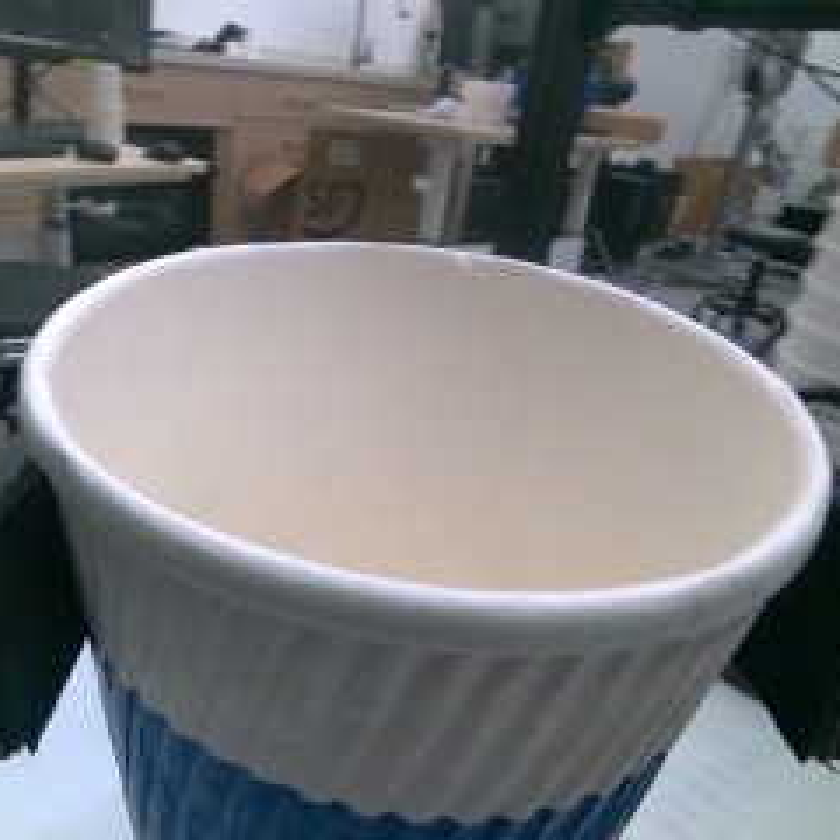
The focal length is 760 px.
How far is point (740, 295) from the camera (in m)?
3.27
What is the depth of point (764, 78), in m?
3.56
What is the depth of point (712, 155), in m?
4.14
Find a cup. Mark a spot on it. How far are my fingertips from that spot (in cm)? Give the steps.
Where the fingertips would meet: at (383, 469), depth ~ 11.4 cm
Cup: at (474, 428), depth ~ 9.9 cm
Ahead = object depth - fingertip depth = 9.9 - 11.4 = -1.5 cm
Right of the fingertips ~ 1.1 cm
Down from the fingertips ~ -0.6 cm
Straight-line distance = sqrt(ahead**2 + right**2 + down**2) = sqrt((-1.5)**2 + 1.1**2 + (-0.6)**2) = 2.0 cm
